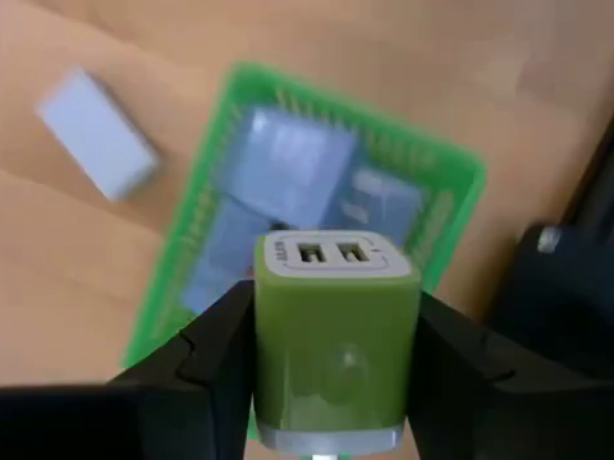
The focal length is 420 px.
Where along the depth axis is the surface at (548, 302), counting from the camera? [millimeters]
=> The camera is 209 millimeters from the surface at (548, 302).
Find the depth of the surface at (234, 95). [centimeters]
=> Looks like 17.0 centimeters.
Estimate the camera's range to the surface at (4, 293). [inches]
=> I'd estimate 9.5 inches.
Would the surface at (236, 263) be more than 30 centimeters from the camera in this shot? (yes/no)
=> no
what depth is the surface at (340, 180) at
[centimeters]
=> 17.8 centimeters from the camera.
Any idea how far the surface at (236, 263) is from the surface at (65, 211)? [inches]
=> Close to 4.8 inches.
